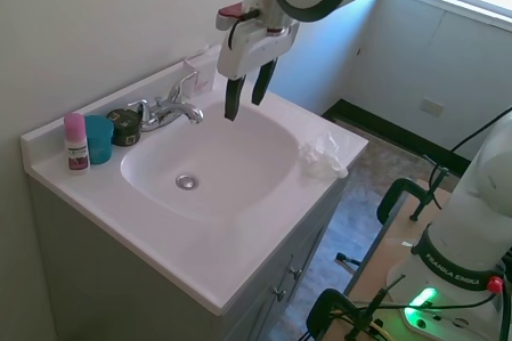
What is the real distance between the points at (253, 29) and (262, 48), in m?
0.055
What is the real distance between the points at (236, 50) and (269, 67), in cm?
15.2
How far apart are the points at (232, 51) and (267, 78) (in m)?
0.162
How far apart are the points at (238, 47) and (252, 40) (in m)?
0.030
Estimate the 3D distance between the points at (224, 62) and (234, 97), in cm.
8.7
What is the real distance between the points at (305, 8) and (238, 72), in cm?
16.4
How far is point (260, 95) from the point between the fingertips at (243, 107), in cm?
4.4
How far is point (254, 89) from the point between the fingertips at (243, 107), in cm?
4.6
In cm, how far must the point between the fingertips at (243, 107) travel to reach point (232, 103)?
6.1
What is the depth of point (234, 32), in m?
0.650
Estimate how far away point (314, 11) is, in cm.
55.2
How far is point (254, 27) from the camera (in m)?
0.674
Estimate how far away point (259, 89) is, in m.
0.834
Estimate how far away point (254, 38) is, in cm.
67.8
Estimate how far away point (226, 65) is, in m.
0.684
